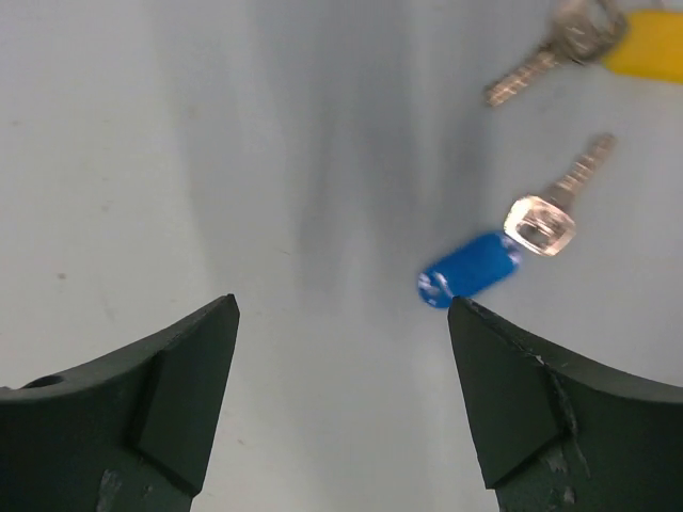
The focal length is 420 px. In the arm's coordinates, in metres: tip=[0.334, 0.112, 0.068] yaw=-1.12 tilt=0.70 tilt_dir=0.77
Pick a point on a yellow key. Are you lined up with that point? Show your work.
Yellow key: at (651, 50)
Spot straight below the gripper: (373, 267)
Error right in the picture ≈ 0.103 m
Error up in the picture ≈ 0.089 m
Picture right, in the arm's axes = (cos(yaw), sin(yaw)) = (cos(-1.12), sin(-1.12)) = (0.436, -0.900)
Picture up, in the arm's axes = (-sin(yaw), cos(yaw)) = (0.900, 0.436)
Move = error right × picture right + error up × picture up = 0.103 × (0.436, -0.900) + 0.089 × (0.900, 0.436) = (0.125, -0.054) m
Goal = tip + move = (0.334, 0.112) + (0.125, -0.054) = (0.459, 0.058) m
Distance to move = √(0.125² + (-0.054)²) = 0.136 m
Lined up (within 0.02 m)? 0.136 ≥ 0.02, so no
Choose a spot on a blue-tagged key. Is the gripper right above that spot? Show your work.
Blue-tagged key: at (482, 261)
Spot straight below the gripper: (373, 267)
Error right in the picture ≈ 0.050 m
Error up in the picture ≈ 0.006 m
Picture right, in the arm's axes = (cos(yaw), sin(yaw)) = (cos(-1.12), sin(-1.12)) = (0.436, -0.900)
Picture up, in the arm's axes = (-sin(yaw), cos(yaw)) = (0.900, 0.436)
Move = error right × picture right + error up × picture up = 0.050 × (0.436, -0.900) + 0.006 × (0.900, 0.436) = (0.027, -0.042) m
Goal = tip + move = (0.334, 0.112) + (0.027, -0.042) = (0.361, 0.070) m
Distance to move = √(0.027² + (-0.042)²) = 0.050 m
Lined up (within 0.02 m)? 0.050 ≥ 0.02, so no
